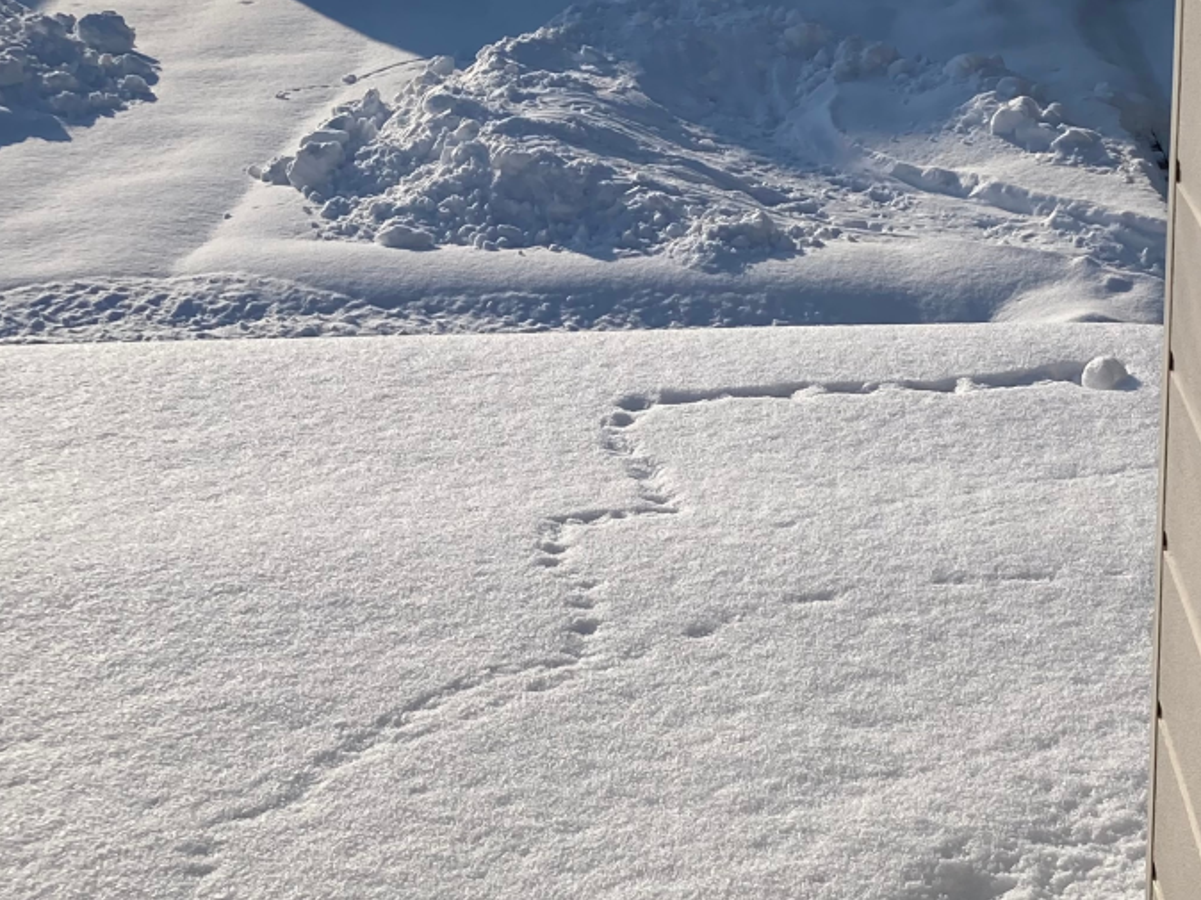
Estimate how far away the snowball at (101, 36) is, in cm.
787.9
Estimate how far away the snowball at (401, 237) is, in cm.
575.8
